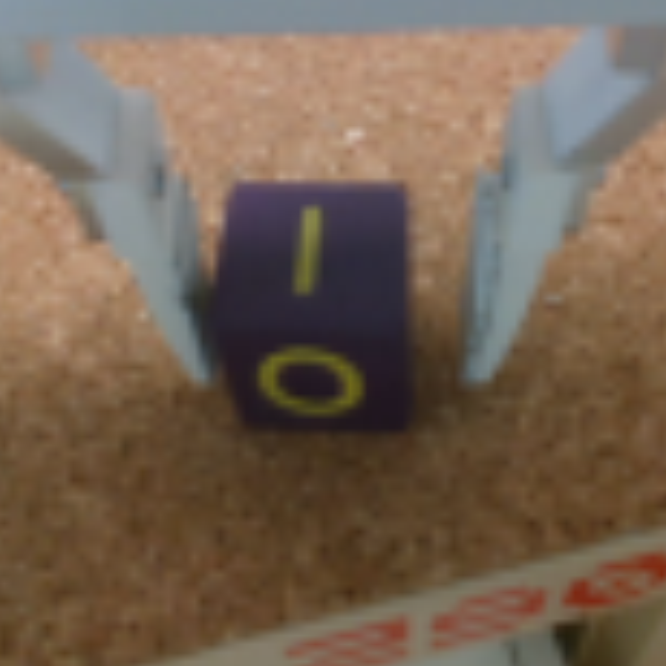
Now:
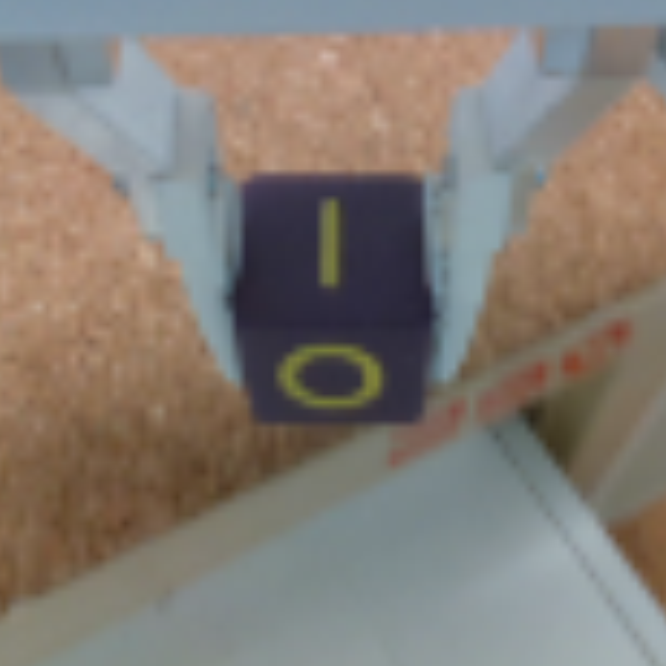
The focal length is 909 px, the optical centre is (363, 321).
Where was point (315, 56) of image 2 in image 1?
[346, 133]
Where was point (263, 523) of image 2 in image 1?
out of view
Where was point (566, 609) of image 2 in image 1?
out of view
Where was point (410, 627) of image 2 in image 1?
out of view
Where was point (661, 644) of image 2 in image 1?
out of view
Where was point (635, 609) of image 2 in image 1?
out of view
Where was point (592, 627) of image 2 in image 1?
out of view
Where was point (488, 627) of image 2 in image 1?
out of view
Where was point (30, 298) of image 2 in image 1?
out of view
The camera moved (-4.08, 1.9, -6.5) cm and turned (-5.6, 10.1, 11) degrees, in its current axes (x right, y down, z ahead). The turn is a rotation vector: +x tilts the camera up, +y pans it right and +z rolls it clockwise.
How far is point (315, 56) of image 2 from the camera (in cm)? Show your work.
Match in image 1: (346, 133)
Lens distortion: small
Corrected for the turn = (346, 133) rotated by (5.6, -10.1, -11) degrees = (135, 56)
Shift in x = 135 - 315 = -180 px
Pixels from centre = 135 - 363 = -228 px
Depth = (focal length * move right - pixels from centre * move ahead) / shift = (909 * (-4.08) - (-228) * (-6.5)) / (-180) = (-3708.72 - 1482) / (-180) = -5190.72 / (-180) = 28.8 cm
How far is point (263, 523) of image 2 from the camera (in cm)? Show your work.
Match in image 1: out of view, so can't triangulate
Depth by eye ≈ 23.7 cm
